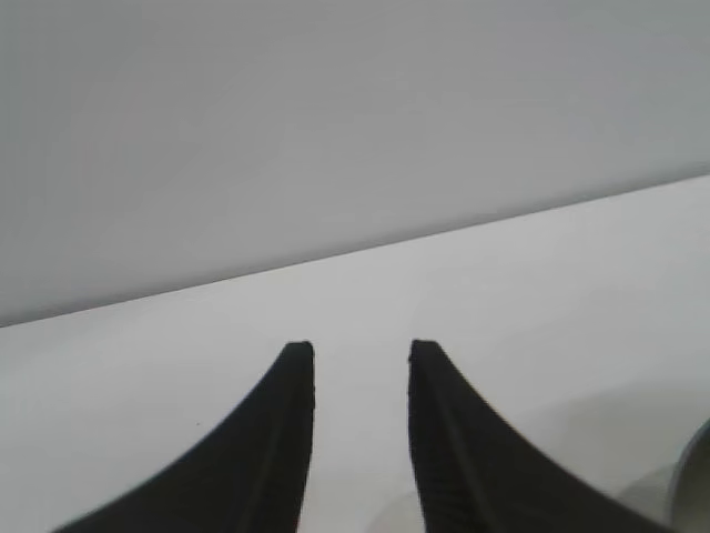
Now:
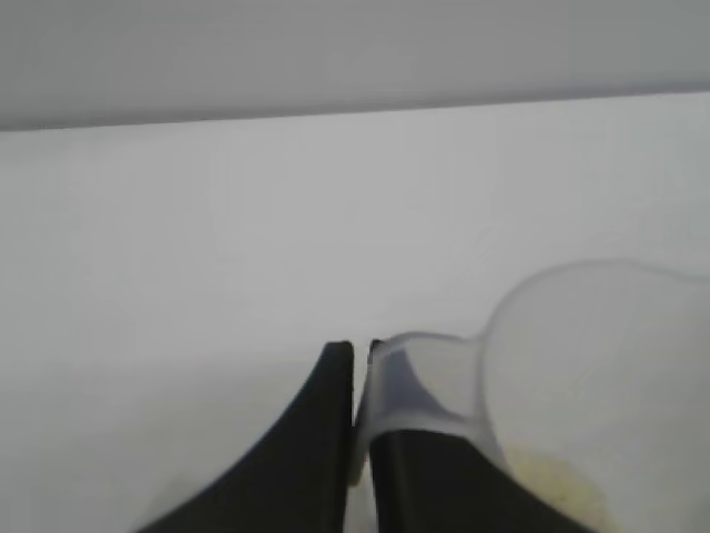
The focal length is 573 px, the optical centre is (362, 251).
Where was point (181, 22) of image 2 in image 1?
[136, 225]
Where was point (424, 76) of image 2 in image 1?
[329, 220]
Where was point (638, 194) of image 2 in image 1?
[483, 322]
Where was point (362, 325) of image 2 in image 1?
hidden
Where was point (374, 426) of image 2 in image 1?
on the gripper
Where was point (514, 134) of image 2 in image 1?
[398, 274]
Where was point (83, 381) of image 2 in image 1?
out of view
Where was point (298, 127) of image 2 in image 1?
[238, 290]
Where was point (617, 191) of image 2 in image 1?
[468, 322]
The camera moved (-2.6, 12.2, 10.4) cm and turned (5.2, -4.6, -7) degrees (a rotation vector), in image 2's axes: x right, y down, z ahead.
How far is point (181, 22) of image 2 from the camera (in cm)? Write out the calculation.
Same point in image 1: (136, 225)
Lens distortion: small
With the camera's turn undone = (136, 225) rotated by (-5.2, 4.6, 7) degrees = (189, 253)
Disparity in y = 253 − 22 = 231 px
Pixels from centre = 253 − 251 = 2 px
Depth = (focal length × move down − pixels from centre × move ahead) / disparity = (573 × 12.2 − 2 × 10.4) / 231 = (6990.6 − 20.8) / 231 = 6969.8 / 231 = 30.2 cm
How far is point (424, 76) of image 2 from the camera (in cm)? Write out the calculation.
Same point in image 1: (329, 220)
Lens distortion: small
With the camera's turn undone = (329, 220) rotated by (-5.2, 4.6, 7) degrees = (376, 271)
Disparity in y = 271 − 76 = 195 px
Pixels from centre = 271 − 251 = 20 px
Depth = (focal length × move down − pixels from centre × move ahead) / disparity = (573 × 12.2 − 20 × 10.4) / 195 = (6990.6 − 208) / 195 = 6782.6 / 195 = 34.8 cm
